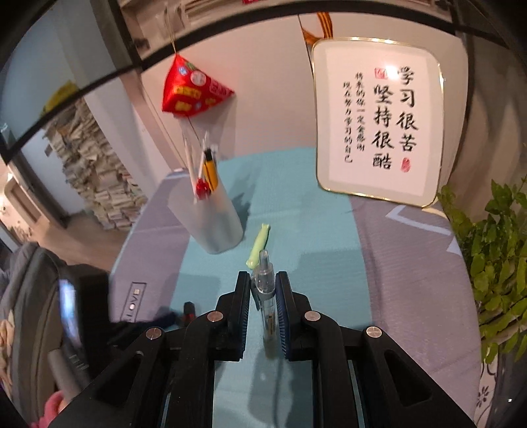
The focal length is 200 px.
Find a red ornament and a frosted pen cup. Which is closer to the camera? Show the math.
Red ornament: at (191, 93), depth ≈ 39.9 cm
Frosted pen cup: at (211, 220), depth ≈ 23.5 cm
Comparison: 23.5 < 39.9
Answer: frosted pen cup
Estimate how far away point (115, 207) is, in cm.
110.9
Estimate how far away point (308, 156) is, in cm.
37.7
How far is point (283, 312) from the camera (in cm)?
8.3
